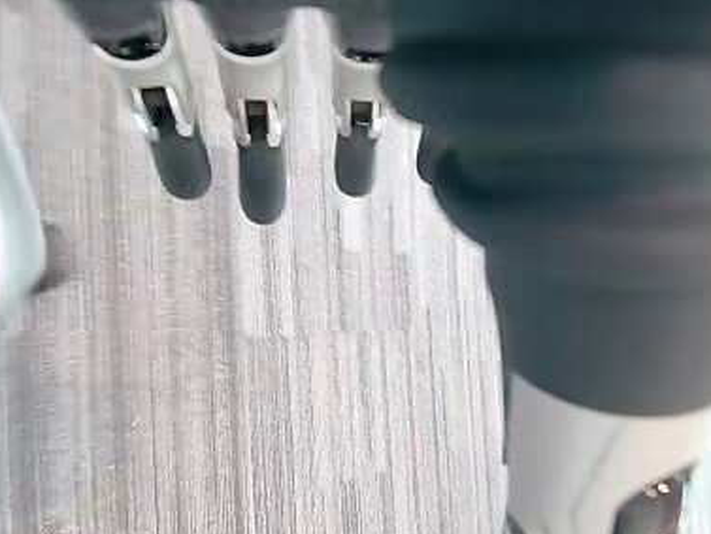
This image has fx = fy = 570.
Question: If you measured from the camera, how much farther would the spot at pixel (434,523) be than the spot at pixel (178,221) (metres)?
Answer: ~0.228 meters

Question: Is the spot at pixel (464,165) further back in the scene than the spot at pixel (49,163)?
Answer: nope

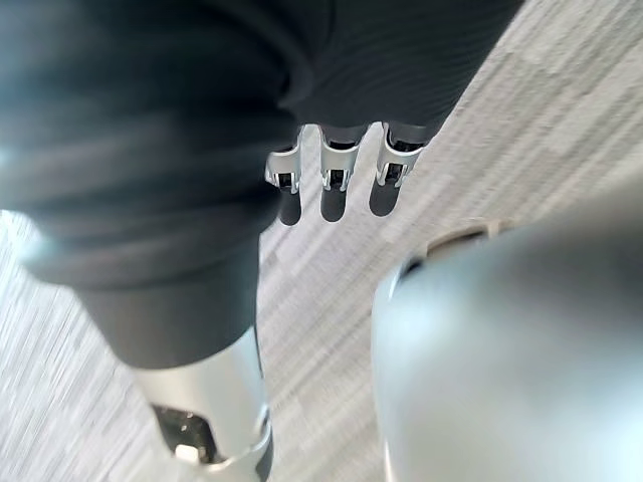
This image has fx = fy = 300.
Question: Is the spot at pixel (281,155) further back in the scene than the spot at pixel (149,447)?
Answer: nope

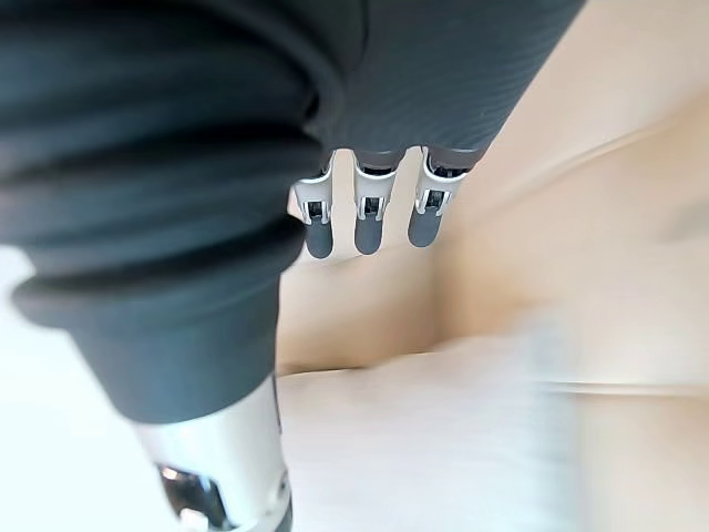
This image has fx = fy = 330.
Question: Is the spot at pixel (458,149) further back in the scene than the spot at pixel (317,196)?
Answer: nope

